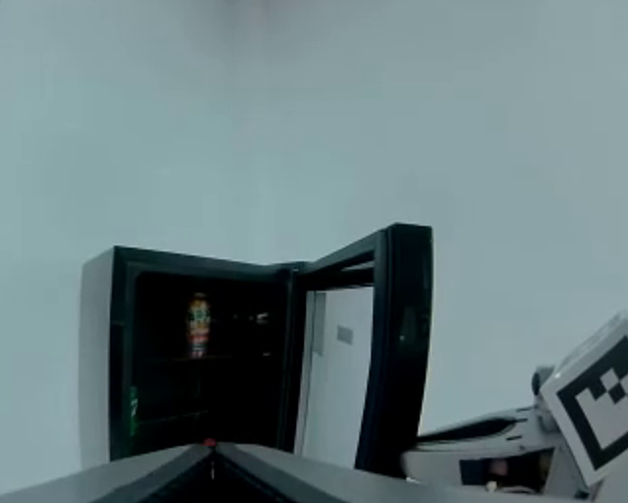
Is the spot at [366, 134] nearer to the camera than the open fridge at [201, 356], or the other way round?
The open fridge at [201, 356].
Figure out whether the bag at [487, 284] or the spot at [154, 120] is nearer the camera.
The camera can't see the bag from here.
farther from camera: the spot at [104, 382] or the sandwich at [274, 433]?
This photo doesn't show any sandwich.
